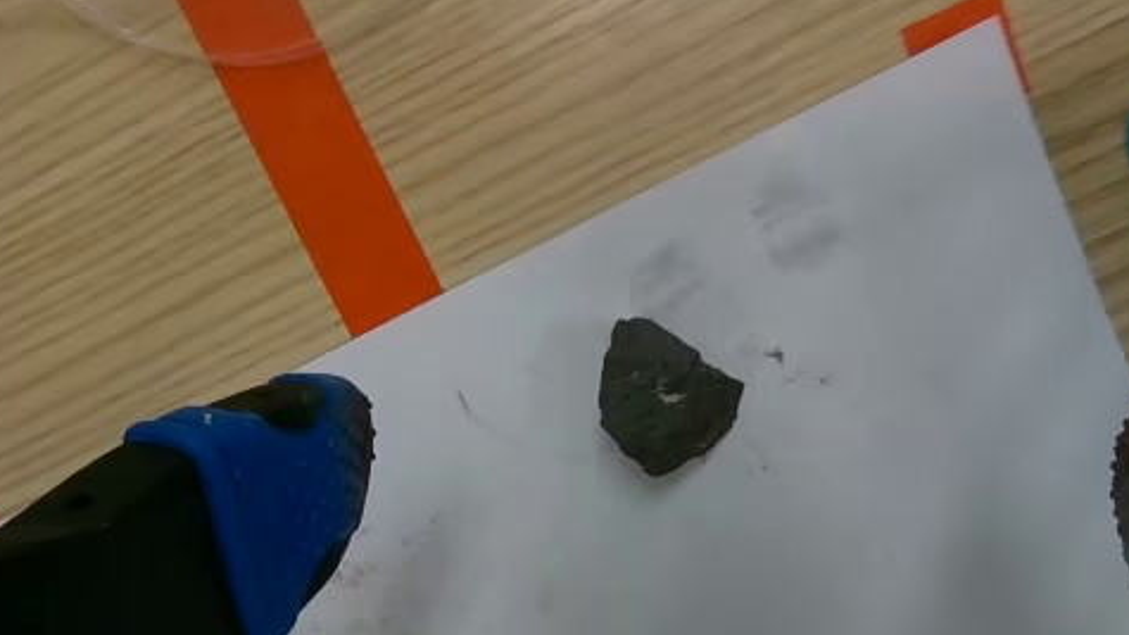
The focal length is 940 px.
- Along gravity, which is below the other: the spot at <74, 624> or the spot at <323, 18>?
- the spot at <323, 18>
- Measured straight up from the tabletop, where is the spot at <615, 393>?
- approximately 1.6 cm
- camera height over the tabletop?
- approximately 17.7 cm
